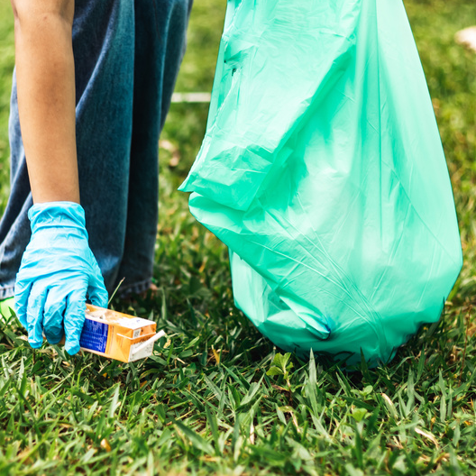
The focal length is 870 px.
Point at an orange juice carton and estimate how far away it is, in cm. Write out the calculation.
Pixel: (118, 334)
Edges: (83, 327), (155, 341)
Span in the image = sqrt((155 - 83)^2 + (341 - 327)^2) = 73 px
Real span ≈ 9.3 cm
Distance from the camera = focal length * real span / span in the image = 870 * 9.3 / 73 = 110.8 cm
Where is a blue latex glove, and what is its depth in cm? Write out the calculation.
Pixel: (57, 276)
Edges: (53, 343), (60, 202)
Span in the image = sqrt((60 - 53)^2 + (343 - 202)^2) = 141 px
Real span ≈ 18.5 cm
Distance from the camera = focal length * real span / span in the image = 870 * 18.5 / 141 = 114.1 cm
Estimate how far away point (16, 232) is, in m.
1.301
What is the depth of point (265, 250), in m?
1.111
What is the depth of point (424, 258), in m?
1.120
